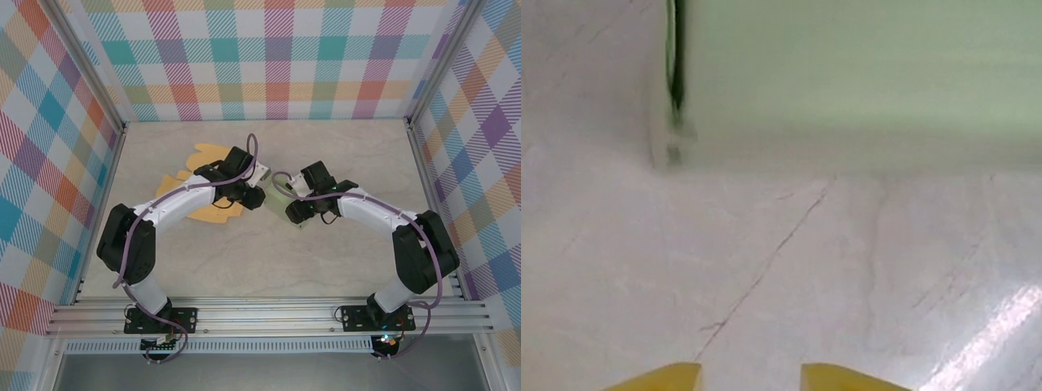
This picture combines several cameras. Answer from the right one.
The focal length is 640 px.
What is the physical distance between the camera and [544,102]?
19.2 cm

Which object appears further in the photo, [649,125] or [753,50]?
[649,125]

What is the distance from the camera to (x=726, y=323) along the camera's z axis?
0.204m

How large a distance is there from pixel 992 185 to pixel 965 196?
11 millimetres

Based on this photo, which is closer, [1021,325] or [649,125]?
[649,125]

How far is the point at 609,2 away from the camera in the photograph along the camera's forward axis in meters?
0.197

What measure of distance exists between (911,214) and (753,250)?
5.5 cm

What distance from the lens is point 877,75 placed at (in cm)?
11.0

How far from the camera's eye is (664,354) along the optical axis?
0.655 ft

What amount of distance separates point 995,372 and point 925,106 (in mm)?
143

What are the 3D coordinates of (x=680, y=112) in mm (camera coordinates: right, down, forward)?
(-18, -15, 113)

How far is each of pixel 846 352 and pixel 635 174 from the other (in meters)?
0.089

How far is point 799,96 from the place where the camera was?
109 millimetres

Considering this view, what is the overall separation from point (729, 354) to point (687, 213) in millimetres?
46

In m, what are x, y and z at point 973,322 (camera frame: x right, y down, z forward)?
(0.065, 0.043, 0.222)

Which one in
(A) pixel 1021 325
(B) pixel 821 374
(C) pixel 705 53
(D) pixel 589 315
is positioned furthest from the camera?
(A) pixel 1021 325

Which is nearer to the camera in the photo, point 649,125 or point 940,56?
point 940,56

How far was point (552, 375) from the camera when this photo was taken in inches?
7.57

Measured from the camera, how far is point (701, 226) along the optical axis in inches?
7.98

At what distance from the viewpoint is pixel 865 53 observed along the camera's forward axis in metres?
0.109

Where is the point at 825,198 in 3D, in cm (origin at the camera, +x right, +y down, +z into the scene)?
(1.4, 0.1, 21.2)

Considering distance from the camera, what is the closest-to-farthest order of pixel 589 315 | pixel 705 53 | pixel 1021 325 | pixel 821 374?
pixel 821 374, pixel 705 53, pixel 589 315, pixel 1021 325

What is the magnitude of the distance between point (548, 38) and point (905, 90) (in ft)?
0.423
